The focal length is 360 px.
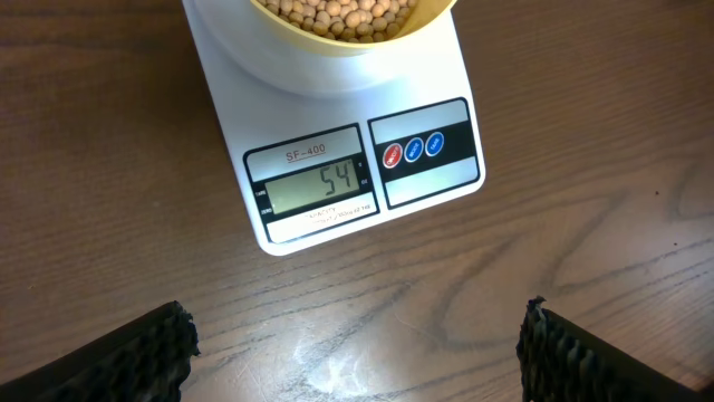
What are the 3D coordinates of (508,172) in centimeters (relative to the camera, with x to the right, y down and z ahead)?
(10.7, -2.1, 26.3)

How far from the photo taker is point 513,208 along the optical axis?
264 mm

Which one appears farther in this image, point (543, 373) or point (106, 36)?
point (106, 36)

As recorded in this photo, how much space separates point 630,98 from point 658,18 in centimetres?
7.5

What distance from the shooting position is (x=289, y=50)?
0.562 ft

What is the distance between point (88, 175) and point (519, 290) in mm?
286

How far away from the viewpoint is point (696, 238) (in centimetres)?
31.2

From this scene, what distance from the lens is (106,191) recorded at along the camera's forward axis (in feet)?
0.646

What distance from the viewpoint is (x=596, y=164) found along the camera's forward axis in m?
0.283

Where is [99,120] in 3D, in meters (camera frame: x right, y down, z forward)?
(-0.142, -0.044, 0.196)

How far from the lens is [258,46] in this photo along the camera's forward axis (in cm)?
17.3

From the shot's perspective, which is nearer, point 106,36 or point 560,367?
point 560,367

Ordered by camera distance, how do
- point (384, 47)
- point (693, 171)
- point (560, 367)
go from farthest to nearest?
point (693, 171) > point (384, 47) > point (560, 367)

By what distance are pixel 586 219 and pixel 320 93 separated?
0.227m

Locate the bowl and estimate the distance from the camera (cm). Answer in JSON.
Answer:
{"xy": [346, 20], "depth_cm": 17.6}

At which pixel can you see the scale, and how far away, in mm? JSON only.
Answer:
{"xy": [336, 112], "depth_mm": 206}

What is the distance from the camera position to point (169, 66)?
0.670ft

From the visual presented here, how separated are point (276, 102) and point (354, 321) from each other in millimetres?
143

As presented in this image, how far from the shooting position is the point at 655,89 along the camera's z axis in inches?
11.75
